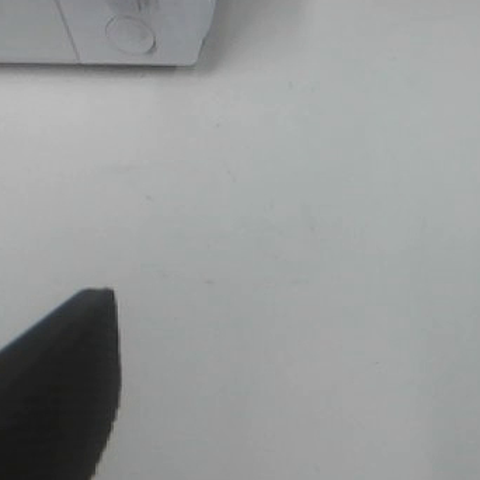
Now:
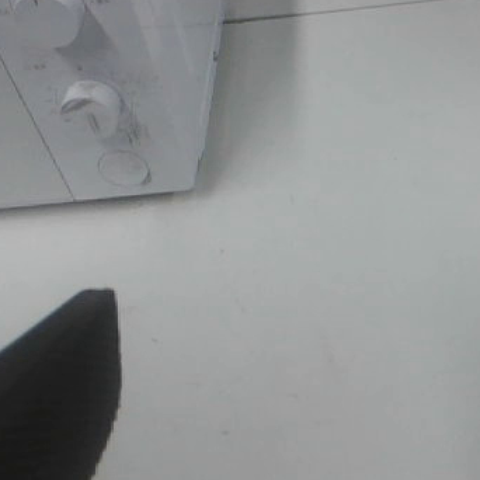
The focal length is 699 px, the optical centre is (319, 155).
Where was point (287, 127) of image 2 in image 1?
[293, 17]
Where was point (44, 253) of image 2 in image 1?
[47, 109]
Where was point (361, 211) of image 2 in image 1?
[356, 103]
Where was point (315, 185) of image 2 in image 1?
[314, 75]
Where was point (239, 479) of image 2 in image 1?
[218, 324]
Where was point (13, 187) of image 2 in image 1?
[21, 41]
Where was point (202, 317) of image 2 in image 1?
[196, 183]
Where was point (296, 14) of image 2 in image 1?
out of view
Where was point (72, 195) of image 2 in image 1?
[78, 57]
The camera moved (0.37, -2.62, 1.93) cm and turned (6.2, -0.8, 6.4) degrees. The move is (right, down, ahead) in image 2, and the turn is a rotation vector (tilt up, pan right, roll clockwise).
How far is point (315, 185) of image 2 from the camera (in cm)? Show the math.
Match in image 1: (314, 75)
Lens distortion: small
Without the rotation = (314, 75) rotated by (-6.2, 0.8, -6.4) degrees = (319, 151)
Disparity in y = 151 − 185 = -34 px
Pixels from centre = 151 − 155 = -4 px
Depth = (focal length × move down − pixels from centre × move ahead) ÷ disparity = (699 × (-2.62) − (-4) × 1.93) ÷ (-34) = (-1831.38 − (-7.72)) ÷ (-34) = -1823.66 ÷ (-34) = 53.6 cm
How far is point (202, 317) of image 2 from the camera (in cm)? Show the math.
Match in image 1: (196, 183)
Lens distortion: small
Without the rotation = (196, 183) rotated by (-6.2, 0.8, -6.4) degrees = (213, 272)
Disparity in y = 272 − 317 = -45 px
Pixels from centre = 272 − 155 = 117 px
Depth = (focal length × move down − pixels from centre × move ahead) ÷ disparity = (699 × (-2.62) − 117 × 1.93) ÷ (-45) = (-1831.38 − 225.81) ÷ (-45) = -2057.19 ÷ (-45) = 45.7 cm
